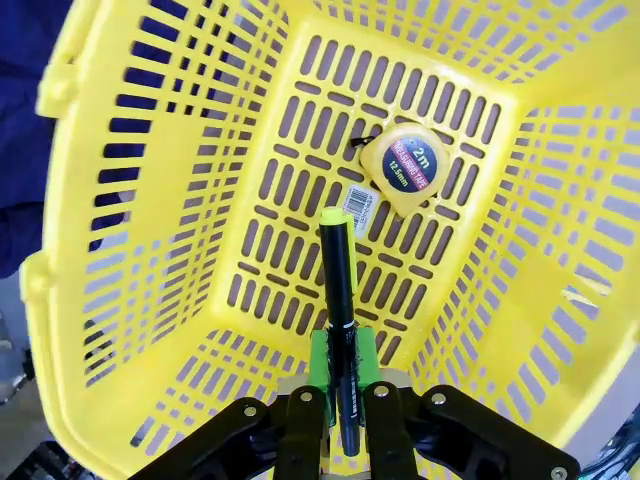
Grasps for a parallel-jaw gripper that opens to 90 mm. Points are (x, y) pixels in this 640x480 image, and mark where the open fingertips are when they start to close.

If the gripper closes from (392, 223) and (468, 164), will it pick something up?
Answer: No

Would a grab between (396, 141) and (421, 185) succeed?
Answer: No

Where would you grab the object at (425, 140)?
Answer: [[364, 192], [450, 137]]

